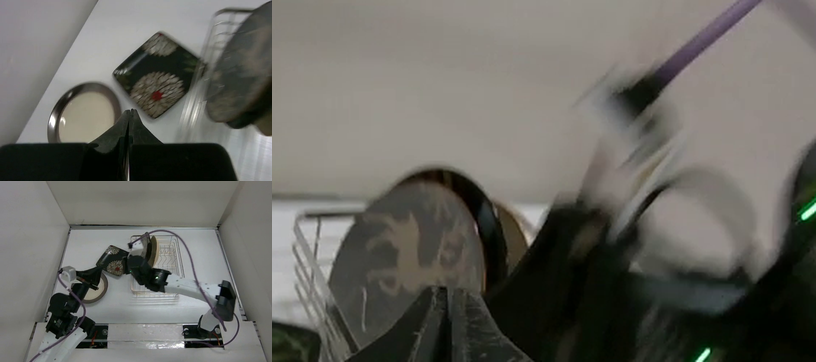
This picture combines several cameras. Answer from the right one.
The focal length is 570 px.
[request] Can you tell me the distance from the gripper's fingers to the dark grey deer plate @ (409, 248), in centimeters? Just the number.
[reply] 40
